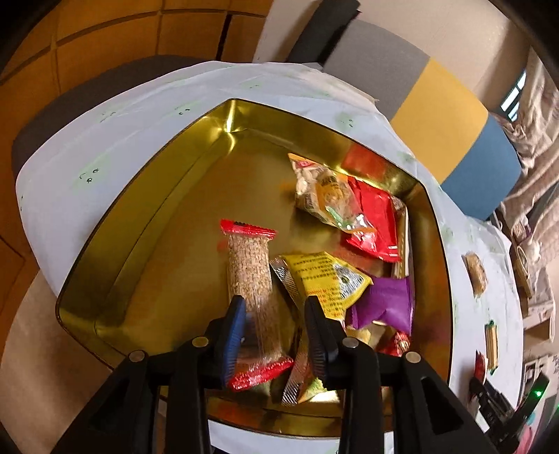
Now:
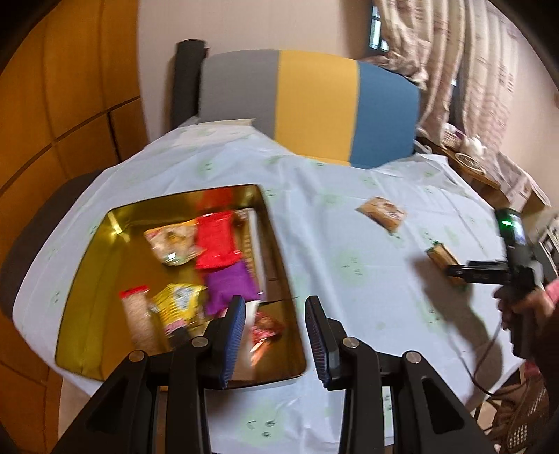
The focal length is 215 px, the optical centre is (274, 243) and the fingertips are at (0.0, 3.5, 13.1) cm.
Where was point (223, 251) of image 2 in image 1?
[384, 240]
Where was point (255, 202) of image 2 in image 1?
[407, 197]
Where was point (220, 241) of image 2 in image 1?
[381, 225]
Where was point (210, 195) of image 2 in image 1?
[361, 156]
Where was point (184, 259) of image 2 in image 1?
[344, 224]
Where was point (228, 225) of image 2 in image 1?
[387, 210]
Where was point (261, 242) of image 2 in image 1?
[409, 249]
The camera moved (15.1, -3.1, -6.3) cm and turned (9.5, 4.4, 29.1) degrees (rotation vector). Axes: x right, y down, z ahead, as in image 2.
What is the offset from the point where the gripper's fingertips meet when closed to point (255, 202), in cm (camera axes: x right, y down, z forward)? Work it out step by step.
Match in image 1: (407, 197)
Lens distortion: too large to triangulate
Depth ≈ 33.9 cm
Right of the camera ≈ -3.1 cm
Down from the camera ≈ -6.7 cm
From the fingertips = (right, down, depth) − fingertips = (-3.1, -6.7, 33.9) − (0.0, 3.5, 13.1) = (-3.1, -10.2, 20.8) cm
Would closing now pinch that exact spot? no
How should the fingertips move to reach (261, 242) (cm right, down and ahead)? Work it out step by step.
Match in image 1: (409, 249)
Lens distortion: too large to triangulate
Depth ≈ 29.3 cm
Right of the camera = (x − centre x) × depth ÷ focal length = (261 − 274) × 29.3 ÷ 215 = -1.8 cm
Down from the camera = (y − centre y) × depth ÷ focal length = (242 − 243) × 29.3 ÷ 215 = -0.1 cm
From the fingertips = (right, down, depth) − fingertips = (-1.8, -0.1, 29.3) − (0.0, 3.5, 13.1) = (-1.8, -3.6, 16.2) cm
Would closing now pinch that exact spot? no
